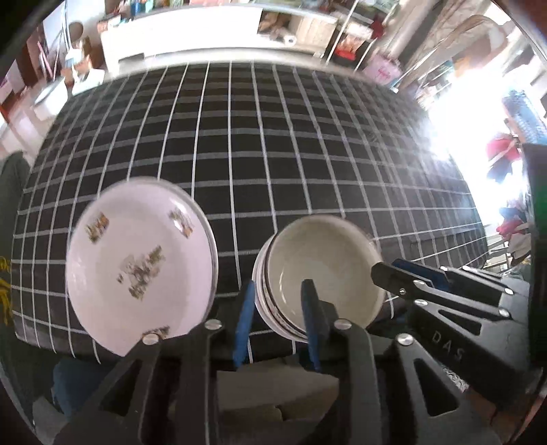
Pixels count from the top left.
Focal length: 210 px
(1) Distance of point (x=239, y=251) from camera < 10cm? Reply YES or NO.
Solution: NO
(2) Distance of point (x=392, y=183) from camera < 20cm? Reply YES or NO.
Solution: NO
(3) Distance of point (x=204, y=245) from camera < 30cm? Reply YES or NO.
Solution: YES
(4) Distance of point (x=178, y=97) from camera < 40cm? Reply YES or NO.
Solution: YES
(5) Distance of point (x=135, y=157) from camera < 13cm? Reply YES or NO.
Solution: NO
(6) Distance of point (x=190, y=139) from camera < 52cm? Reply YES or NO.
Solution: YES
